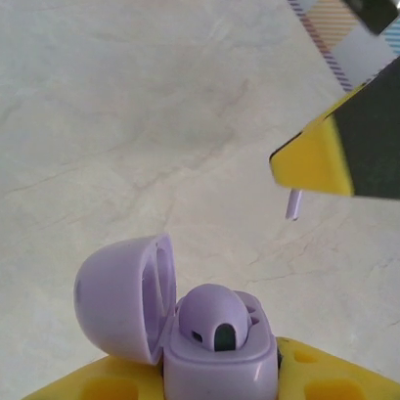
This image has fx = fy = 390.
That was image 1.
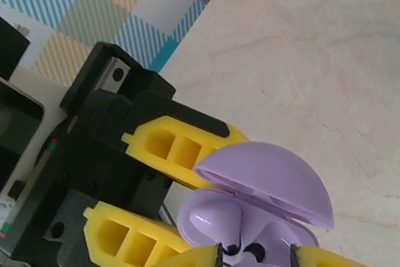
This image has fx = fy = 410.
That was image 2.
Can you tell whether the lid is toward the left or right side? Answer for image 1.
Left

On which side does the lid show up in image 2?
Right

